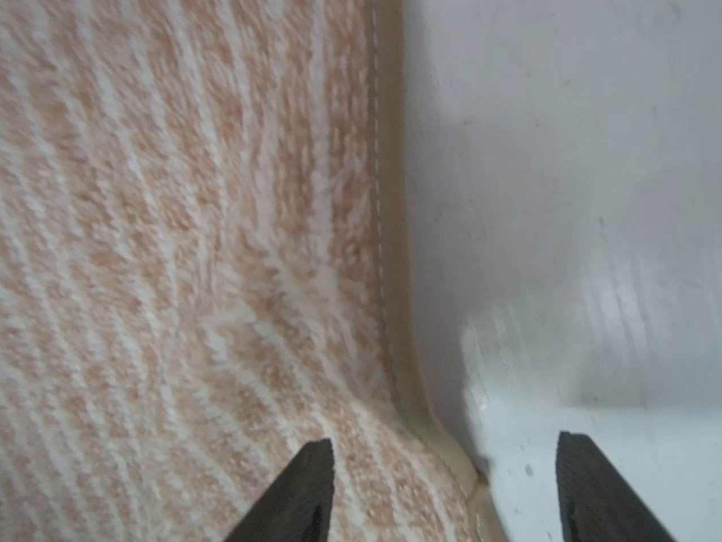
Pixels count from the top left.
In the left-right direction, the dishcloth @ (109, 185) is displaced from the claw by 8.9 centimeters to the left.
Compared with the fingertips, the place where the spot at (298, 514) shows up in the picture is lower.
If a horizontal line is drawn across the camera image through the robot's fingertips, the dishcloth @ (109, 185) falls above it.
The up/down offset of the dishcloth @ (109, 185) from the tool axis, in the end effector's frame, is 5.1 centimeters up.
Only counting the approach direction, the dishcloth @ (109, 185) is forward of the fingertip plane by 3.8 centimeters.
